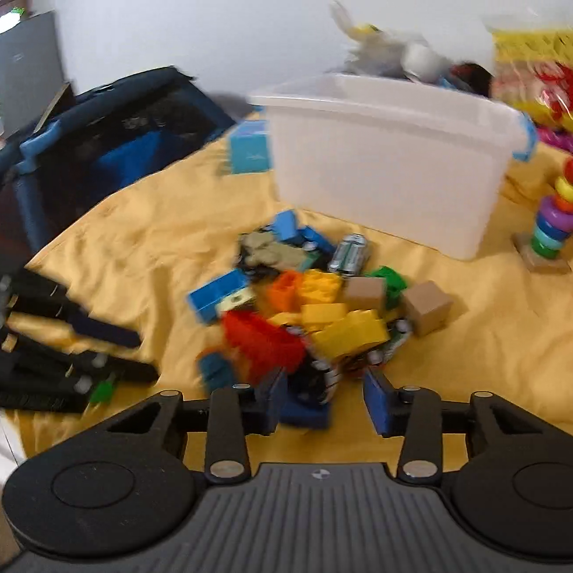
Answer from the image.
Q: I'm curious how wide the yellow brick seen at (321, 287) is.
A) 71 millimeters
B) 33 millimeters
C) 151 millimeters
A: B
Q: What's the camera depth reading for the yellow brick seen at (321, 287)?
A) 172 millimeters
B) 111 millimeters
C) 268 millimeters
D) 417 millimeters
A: C
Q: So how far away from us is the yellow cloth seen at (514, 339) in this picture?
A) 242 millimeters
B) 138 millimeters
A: A
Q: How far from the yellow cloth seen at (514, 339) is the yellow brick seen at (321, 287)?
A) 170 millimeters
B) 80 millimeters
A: A
